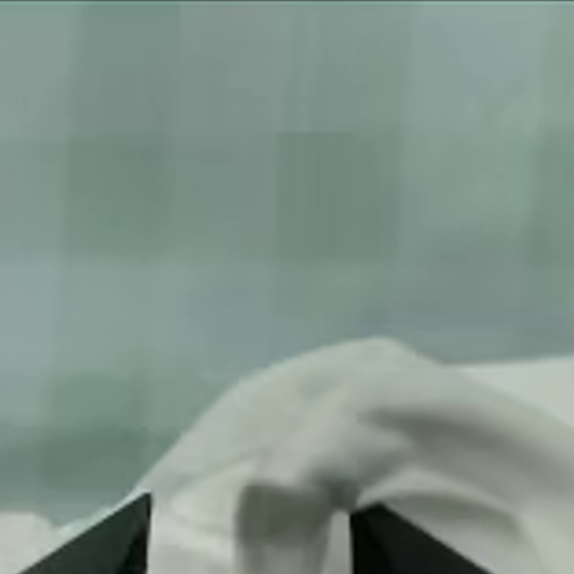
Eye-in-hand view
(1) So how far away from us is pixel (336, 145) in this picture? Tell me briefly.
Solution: I'd estimate 27.6 centimeters.
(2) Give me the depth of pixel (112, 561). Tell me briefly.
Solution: 14.9 centimeters, roughly.
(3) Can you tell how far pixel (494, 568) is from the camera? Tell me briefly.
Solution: 24.8 centimeters.
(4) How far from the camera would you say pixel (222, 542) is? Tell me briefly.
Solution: I'd say 26.0 centimeters.
